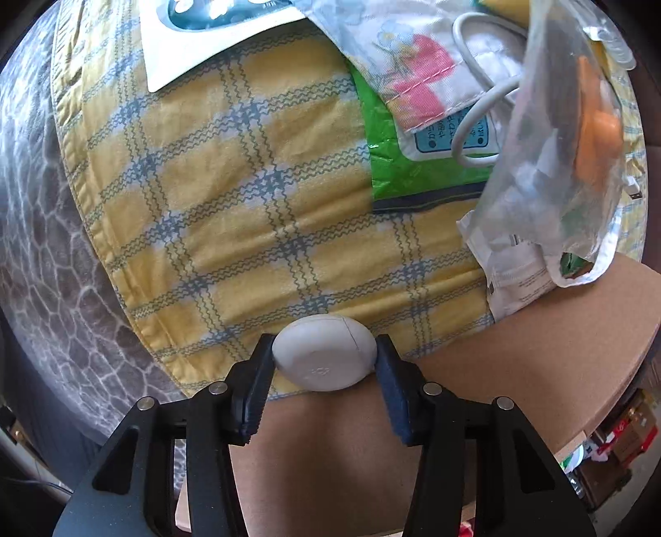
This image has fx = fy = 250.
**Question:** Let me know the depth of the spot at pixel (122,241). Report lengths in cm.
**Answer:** The camera is 9 cm from the spot at pixel (122,241).

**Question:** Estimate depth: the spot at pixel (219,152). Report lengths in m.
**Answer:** Roughly 0.08 m from the viewpoint.

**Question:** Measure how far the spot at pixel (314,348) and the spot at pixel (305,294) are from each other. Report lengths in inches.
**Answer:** Roughly 1 in.

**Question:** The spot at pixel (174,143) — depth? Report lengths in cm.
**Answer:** Somewhere near 7 cm.

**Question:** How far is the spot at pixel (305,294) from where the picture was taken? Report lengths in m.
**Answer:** Looks like 0.11 m.

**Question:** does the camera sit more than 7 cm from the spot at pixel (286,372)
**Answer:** yes

